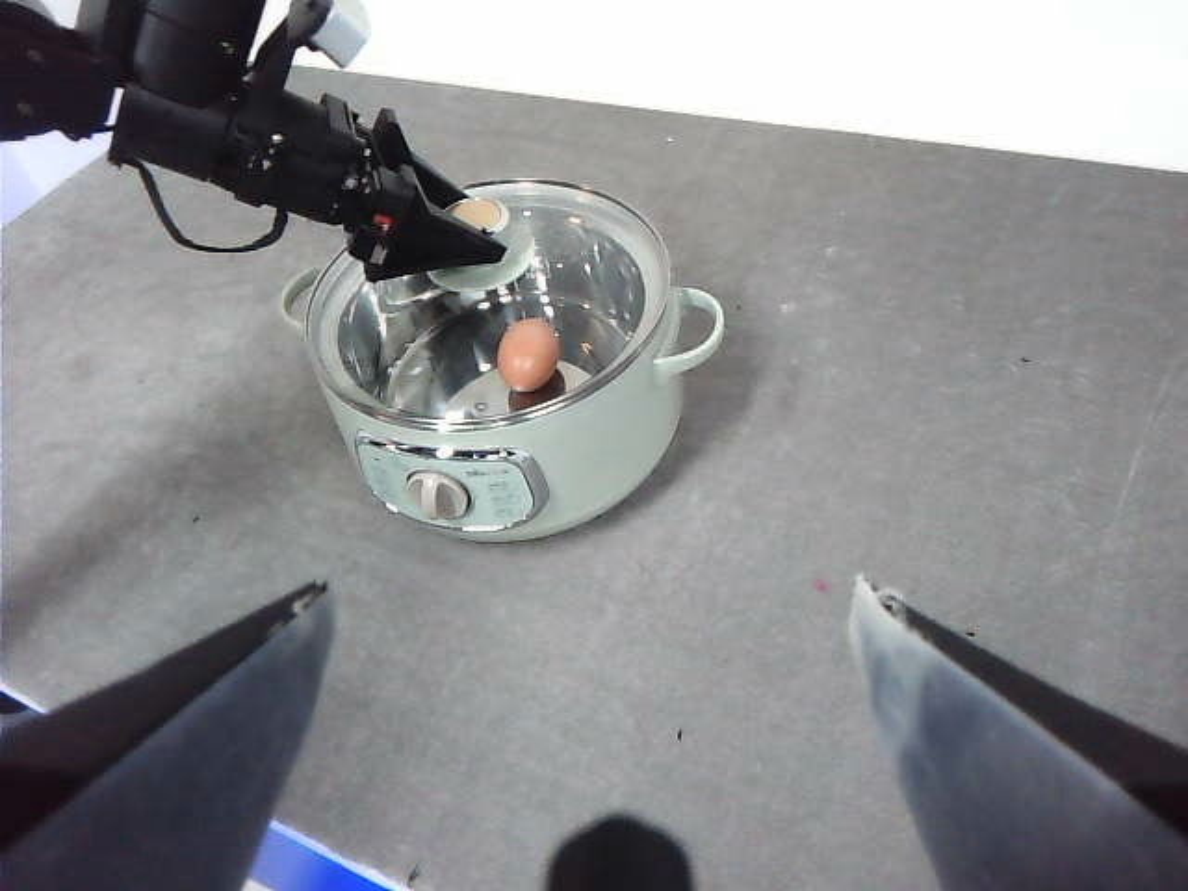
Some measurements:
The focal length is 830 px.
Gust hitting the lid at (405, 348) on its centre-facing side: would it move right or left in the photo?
left
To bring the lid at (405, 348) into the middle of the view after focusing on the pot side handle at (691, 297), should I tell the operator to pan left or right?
left
